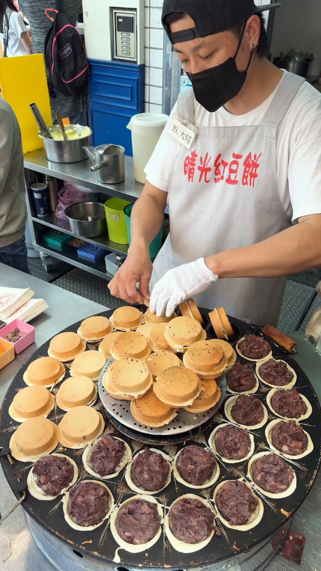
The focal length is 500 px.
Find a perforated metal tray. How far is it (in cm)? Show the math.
Location: (162, 431)
Endpoints: (104, 406), (213, 415)
Apparent size = √((213 - 104)² + (415 - 406)²) = 109 px
Physical size ≈ 18.7 cm
Depth = focal length · physical size / apparent size = 500 · 18.7 / 109 = 85.8 cm
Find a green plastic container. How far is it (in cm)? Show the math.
Location: (155, 241)
Endpoints: (124, 209), (159, 250)
Apparent size = √((159 - 124)² + (250 - 209)²) = 54 px
Physical size ≈ 19.0 cm
Depth = focal length · physical size / apparent size = 500 · 19.0 / 54 = 175.9 cm
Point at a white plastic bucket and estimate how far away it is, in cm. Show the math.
Location: (145, 139)
Endpoints: (136, 179), (150, 113)
Apparent size = √((150 - 136)² + (179 - 113)²) = 67 px
Physical size ≈ 21.9 cm
Depth = focal length · physical size / apparent size = 500 · 21.9 / 67 = 163.4 cm
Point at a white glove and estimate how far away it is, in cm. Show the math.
Location: (180, 286)
Endpoints: (149, 307), (208, 268)
Apparent size = √((208 - 149)² + (307 - 268)²) = 71 px
Physical size ≈ 13.7 cm
Depth = focal length · physical size / apparent size = 500 · 13.7 / 71 = 96.5 cm
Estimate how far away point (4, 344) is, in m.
1.052
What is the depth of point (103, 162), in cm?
166.1
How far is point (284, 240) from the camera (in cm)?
92.6
